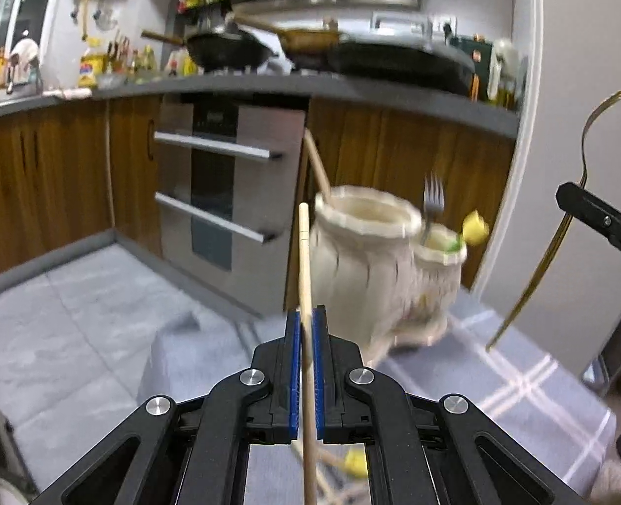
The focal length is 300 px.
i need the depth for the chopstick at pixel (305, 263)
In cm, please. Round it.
15 centimetres from the camera.
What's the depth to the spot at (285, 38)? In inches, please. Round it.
The depth is 29 inches.
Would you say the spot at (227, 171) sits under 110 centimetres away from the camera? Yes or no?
Yes.
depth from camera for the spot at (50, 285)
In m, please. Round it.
Somewhere near 0.97 metres.
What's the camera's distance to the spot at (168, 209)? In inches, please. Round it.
The spot at (168, 209) sits about 40 inches away.
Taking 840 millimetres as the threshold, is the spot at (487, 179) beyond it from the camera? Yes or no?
No.
